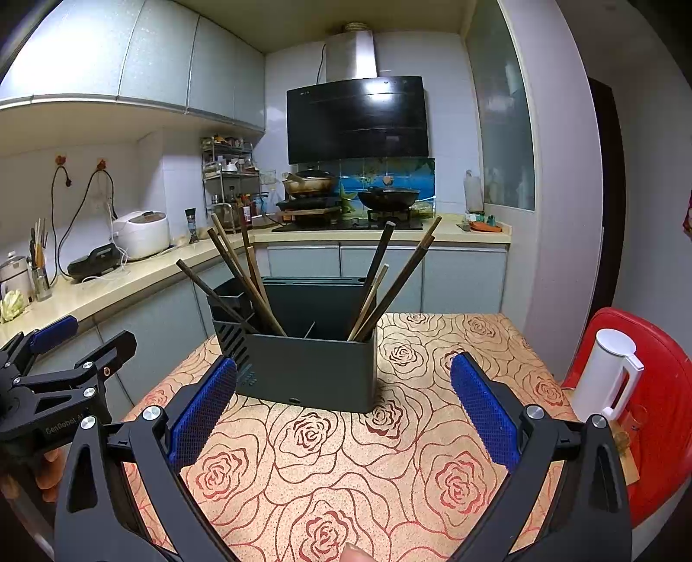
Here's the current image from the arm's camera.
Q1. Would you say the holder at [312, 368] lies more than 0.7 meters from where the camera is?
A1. No.

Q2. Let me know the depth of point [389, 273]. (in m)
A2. 1.157 meters.

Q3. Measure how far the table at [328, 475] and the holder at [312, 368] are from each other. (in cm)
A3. 13.1 centimeters.

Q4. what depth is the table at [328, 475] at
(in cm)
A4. 23.1 centimeters.

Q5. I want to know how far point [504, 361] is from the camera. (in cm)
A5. 38.6 centimeters.

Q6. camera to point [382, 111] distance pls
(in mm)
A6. 1299 millimeters.

